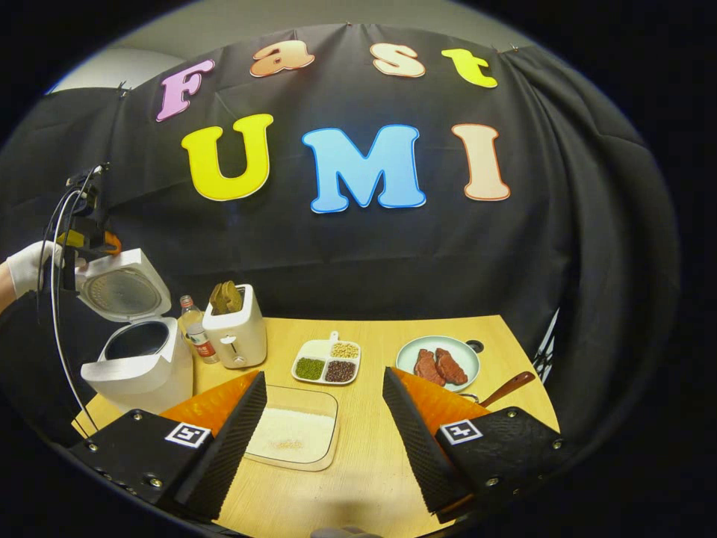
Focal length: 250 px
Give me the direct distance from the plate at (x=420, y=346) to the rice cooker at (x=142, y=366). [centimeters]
About 62.7 cm apart.
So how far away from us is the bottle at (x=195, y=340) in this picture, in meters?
It's roughly 0.457 m from the lens.
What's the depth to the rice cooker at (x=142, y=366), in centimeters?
It's roughly 26.7 cm from the lens.
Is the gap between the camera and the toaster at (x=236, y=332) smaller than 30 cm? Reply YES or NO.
NO
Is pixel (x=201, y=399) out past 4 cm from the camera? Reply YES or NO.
YES
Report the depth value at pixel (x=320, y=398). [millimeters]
About 426 mm from the camera.
